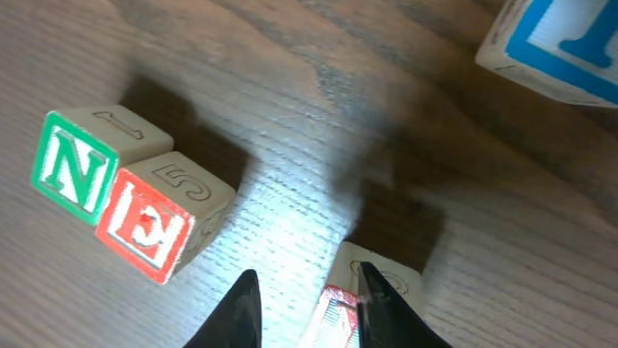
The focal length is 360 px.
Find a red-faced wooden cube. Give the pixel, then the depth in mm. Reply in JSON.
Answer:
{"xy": [335, 313], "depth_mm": 105}

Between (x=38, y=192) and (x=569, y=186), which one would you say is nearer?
(x=569, y=186)

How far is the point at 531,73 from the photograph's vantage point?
3.31 inches

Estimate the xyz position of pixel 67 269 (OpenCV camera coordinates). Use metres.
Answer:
(-0.116, 0.046, 0.166)

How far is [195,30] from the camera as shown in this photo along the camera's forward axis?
0.123 meters

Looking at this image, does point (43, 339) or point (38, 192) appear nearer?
point (38, 192)

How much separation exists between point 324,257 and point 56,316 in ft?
0.480

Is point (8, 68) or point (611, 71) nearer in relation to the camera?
point (611, 71)

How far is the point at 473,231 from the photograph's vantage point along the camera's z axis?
4.63 inches

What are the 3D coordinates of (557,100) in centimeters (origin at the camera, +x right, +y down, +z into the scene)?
(7.1, -2.1, 10.2)

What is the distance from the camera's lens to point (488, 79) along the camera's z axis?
0.348ft

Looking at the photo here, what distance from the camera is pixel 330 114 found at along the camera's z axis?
0.119m

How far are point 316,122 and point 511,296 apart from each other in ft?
0.285

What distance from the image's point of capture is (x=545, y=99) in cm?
10.4

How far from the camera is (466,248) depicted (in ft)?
0.392

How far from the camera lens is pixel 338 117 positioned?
119mm

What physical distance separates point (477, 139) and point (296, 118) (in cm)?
5.8

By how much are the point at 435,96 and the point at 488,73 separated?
0.052 ft
